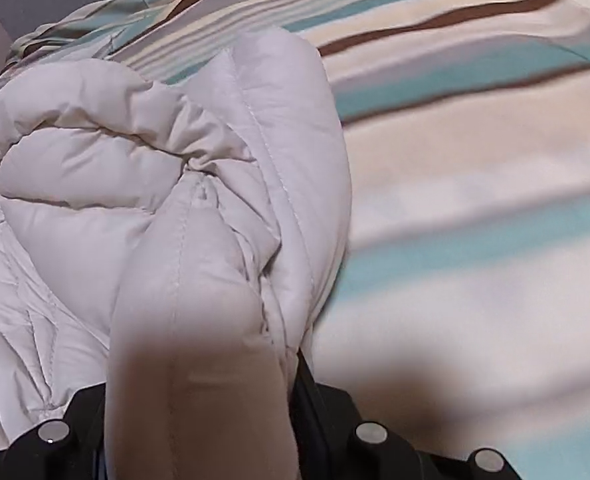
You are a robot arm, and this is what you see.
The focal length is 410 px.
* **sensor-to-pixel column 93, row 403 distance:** 8.0 cm
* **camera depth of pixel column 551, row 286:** 12.6 cm
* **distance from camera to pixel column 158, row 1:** 75.1 cm
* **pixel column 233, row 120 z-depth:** 15.5 cm
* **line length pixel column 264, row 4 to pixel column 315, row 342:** 32.2 cm
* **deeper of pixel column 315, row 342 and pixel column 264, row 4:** pixel column 264, row 4
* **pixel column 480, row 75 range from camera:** 19.7 cm
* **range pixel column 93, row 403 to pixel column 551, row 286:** 14.8 cm
